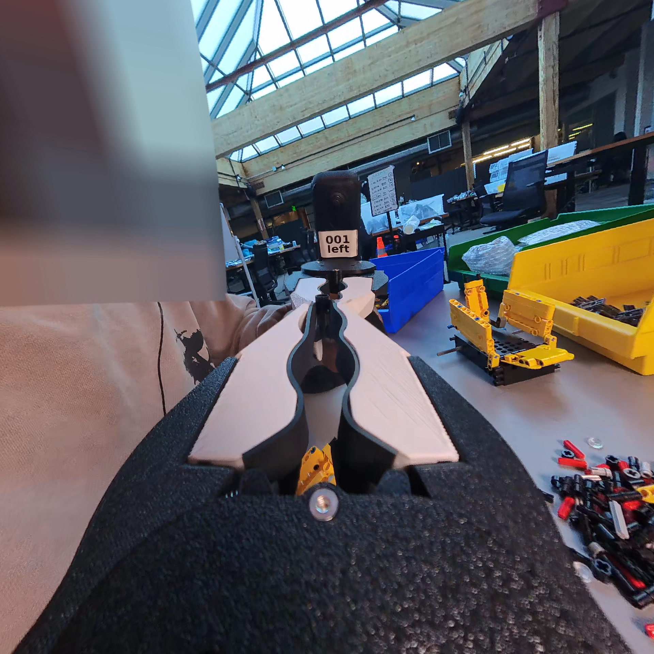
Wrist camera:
<question>camera distance: the spot at pixel (x=533, y=473) less than the spot at pixel (x=432, y=218)?</question>
<answer>yes</answer>
<question>For this image, is the camera closer to the spot at pixel (x=364, y=598) or not, when compared with the spot at pixel (x=642, y=27)?</question>
<answer>yes</answer>
<question>Along the viewing direction, how far away is the spot at pixel (x=384, y=484) in m? Leave out the unit.</question>
<answer>0.058</answer>
<question>the depth at the spot at pixel (x=346, y=571) in m? Leave out the unit.</question>
<answer>0.043</answer>
<question>Say the depth of the spot at pixel (x=440, y=441). Use m. Leave out the unit.</question>
<answer>0.067</answer>
